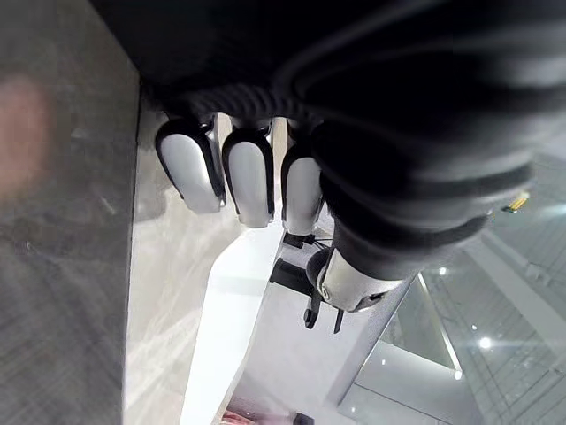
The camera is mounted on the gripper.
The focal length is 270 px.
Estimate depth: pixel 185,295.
18.9 cm
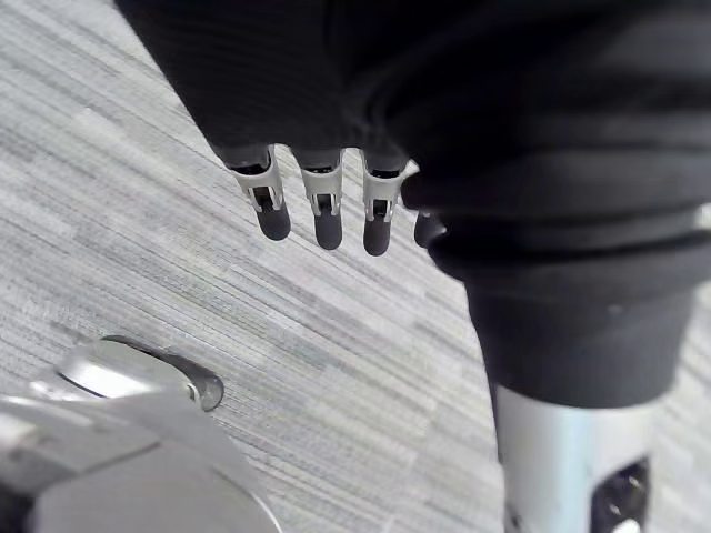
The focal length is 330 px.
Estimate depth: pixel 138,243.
50.9 cm
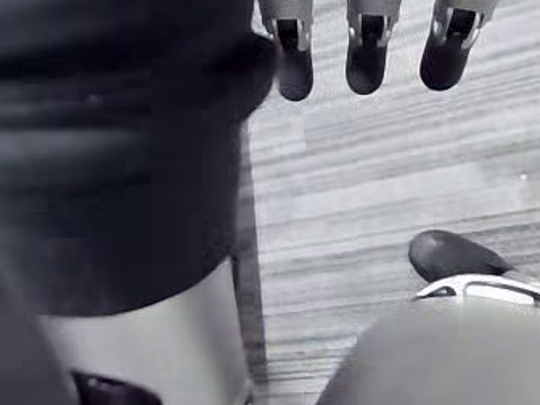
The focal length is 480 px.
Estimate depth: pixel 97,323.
7.3 cm
